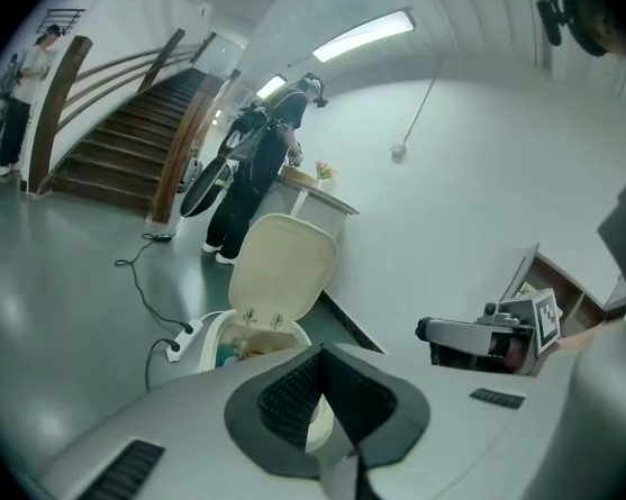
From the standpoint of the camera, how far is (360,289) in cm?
119.1

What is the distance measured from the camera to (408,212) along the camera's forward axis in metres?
1.023

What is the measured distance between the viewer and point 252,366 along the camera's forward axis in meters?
0.072

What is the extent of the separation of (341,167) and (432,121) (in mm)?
893

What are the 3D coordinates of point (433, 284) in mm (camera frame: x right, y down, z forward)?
(695, 198, 836)

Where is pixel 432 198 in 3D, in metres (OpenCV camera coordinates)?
(0.752, -0.339, 0.916)

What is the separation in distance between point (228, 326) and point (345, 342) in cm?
95.5

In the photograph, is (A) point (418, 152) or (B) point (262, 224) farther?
(A) point (418, 152)

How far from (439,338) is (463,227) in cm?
96.6

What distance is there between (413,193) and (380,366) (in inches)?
48.26

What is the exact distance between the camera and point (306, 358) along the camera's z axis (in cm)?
8.7

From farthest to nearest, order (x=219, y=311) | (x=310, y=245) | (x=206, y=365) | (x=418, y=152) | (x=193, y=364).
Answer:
1. (x=418, y=152)
2. (x=219, y=311)
3. (x=193, y=364)
4. (x=310, y=245)
5. (x=206, y=365)

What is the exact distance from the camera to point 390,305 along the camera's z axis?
1.004m

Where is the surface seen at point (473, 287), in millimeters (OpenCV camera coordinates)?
(848, 189, 668)

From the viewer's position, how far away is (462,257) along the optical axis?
2.427 feet

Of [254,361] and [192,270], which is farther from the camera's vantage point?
[192,270]

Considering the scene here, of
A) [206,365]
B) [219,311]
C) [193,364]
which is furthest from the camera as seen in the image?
[219,311]

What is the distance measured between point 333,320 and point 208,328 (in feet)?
2.848

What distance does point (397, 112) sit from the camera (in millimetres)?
1176

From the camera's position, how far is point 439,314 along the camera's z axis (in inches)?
30.38

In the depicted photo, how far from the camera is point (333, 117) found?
1833 millimetres

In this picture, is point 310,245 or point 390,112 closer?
point 310,245

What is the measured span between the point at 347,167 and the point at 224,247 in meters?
1.289
